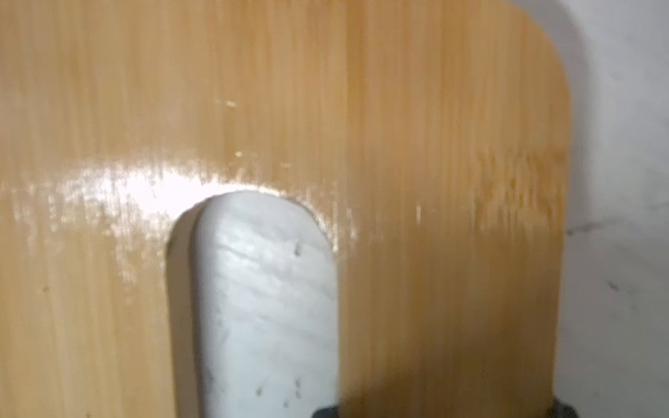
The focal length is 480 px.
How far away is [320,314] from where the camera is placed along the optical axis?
10.2 cm

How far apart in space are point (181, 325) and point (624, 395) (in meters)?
0.09

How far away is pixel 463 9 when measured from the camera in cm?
7.4

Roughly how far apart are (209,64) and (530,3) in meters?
0.06

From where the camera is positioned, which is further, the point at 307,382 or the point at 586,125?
the point at 307,382

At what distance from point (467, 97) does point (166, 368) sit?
0.241 feet

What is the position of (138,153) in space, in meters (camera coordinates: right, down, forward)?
(-0.032, -0.010, 0.093)

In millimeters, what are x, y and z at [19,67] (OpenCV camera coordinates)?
(-51, -23, 94)

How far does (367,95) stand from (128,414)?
0.242 ft

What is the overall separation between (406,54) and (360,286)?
0.04 metres

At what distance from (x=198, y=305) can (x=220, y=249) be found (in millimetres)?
12

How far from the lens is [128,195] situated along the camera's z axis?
96mm

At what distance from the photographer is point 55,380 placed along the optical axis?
0.11 meters

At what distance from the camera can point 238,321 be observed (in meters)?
0.11

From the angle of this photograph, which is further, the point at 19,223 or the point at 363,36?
the point at 19,223

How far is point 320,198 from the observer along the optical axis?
0.285 feet

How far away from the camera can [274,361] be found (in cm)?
10.7

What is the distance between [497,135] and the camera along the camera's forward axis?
0.08 meters

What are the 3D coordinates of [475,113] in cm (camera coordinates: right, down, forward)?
(2.4, -1.5, 7.7)

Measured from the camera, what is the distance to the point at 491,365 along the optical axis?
0.284 feet
